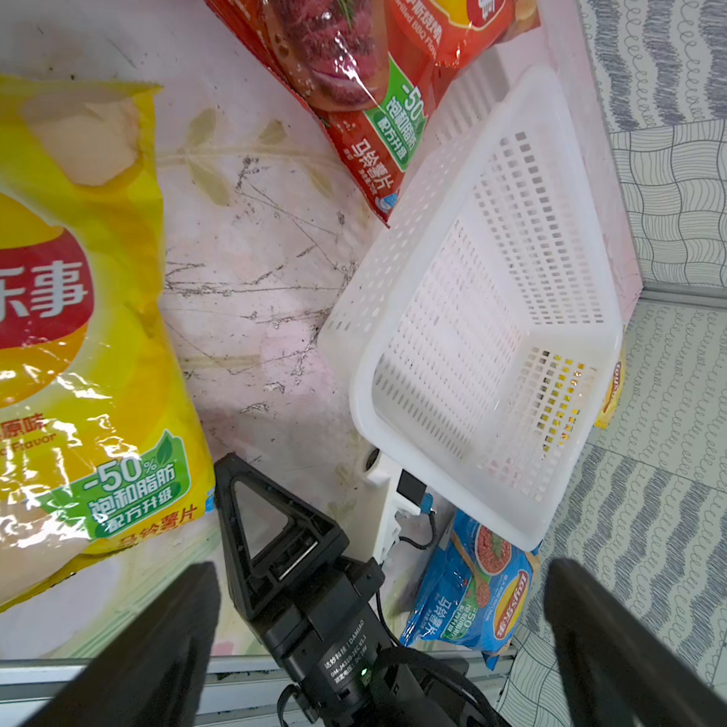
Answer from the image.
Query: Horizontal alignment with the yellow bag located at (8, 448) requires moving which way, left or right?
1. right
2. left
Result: 2.
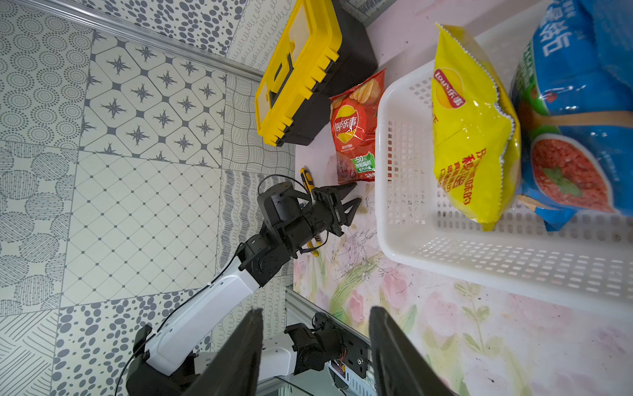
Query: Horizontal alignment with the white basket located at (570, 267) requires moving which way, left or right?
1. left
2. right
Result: 2.
